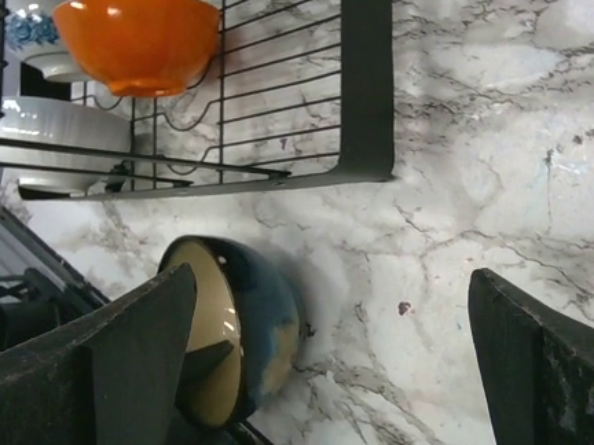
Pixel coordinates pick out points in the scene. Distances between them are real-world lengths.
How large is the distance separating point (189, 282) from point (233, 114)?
12.00 inches

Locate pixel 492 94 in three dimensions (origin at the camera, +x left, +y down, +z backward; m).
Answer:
(-0.108, -0.071, -0.287)

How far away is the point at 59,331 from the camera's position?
0.339ft

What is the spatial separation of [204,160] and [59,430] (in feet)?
1.27

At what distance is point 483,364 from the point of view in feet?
0.42

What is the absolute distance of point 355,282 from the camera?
35.1 centimetres

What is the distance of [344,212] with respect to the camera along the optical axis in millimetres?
358

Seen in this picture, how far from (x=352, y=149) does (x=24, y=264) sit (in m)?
0.58

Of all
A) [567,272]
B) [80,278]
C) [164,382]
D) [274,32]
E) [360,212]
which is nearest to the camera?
[164,382]

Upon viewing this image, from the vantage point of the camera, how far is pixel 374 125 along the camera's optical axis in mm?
295

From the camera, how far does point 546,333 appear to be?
0.09m

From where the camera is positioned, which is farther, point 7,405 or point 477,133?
point 477,133

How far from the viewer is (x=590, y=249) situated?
25.1cm

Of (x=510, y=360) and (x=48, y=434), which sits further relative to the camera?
(x=510, y=360)

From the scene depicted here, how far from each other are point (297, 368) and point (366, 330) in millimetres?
69

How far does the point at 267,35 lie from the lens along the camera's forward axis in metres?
0.41

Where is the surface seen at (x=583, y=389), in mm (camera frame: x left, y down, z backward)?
(-40, 23, -72)

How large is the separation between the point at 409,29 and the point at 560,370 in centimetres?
28.5

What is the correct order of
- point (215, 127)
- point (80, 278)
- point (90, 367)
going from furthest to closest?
point (80, 278)
point (215, 127)
point (90, 367)

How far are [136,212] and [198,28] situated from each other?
0.698 ft

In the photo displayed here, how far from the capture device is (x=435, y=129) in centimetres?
31.2

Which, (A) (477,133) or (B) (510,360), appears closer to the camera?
(B) (510,360)

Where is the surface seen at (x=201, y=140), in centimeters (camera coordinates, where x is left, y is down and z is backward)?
(8.0, -7.0, -46.5)
